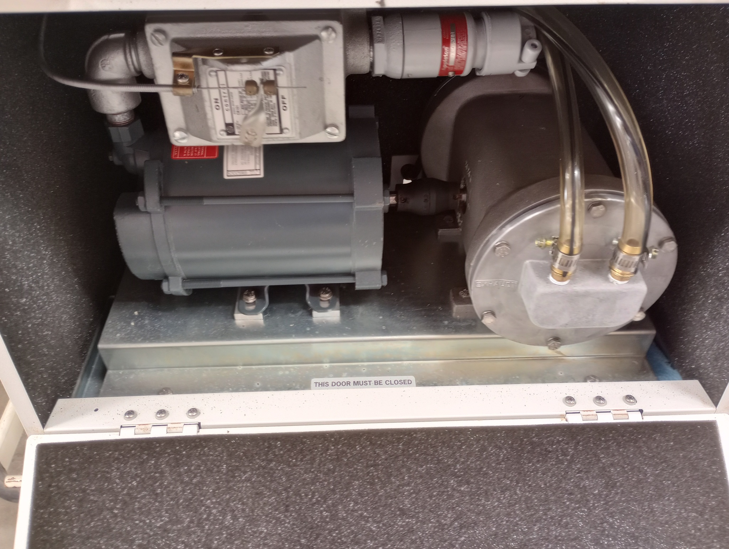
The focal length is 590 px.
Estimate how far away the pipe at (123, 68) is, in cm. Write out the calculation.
Edges: (120, 32), (120, 126)
Physical size ≈ 7.3 cm
Size in the image = 126 - 32 = 94 px
Distance = focal length × physical size / size in the image = 590 × 7.3 / 94 = 45.8 cm
